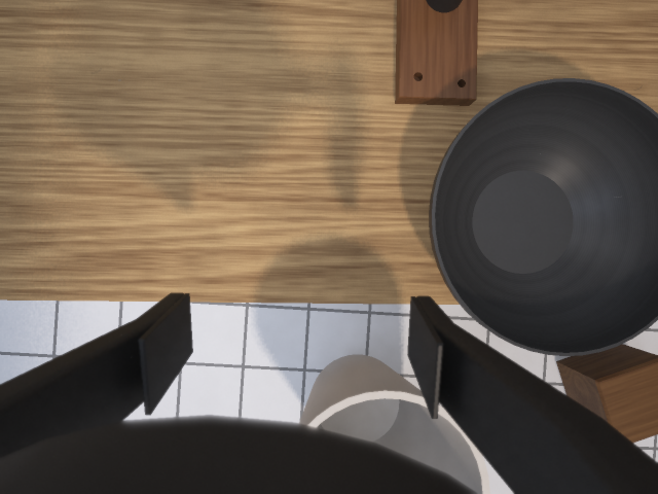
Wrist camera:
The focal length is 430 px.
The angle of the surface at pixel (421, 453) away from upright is 7°.
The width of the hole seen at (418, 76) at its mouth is 0.5 centimeters.
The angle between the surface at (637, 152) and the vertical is 29°.
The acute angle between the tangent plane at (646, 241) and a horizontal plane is 54°.
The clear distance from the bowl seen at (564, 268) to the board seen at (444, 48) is 2.3 centimeters.
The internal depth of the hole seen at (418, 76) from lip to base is 0.7 centimeters.
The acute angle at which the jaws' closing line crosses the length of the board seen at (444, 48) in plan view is 90°.
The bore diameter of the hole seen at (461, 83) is 0.5 centimeters.
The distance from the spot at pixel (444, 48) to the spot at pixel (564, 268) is 15.1 centimeters.
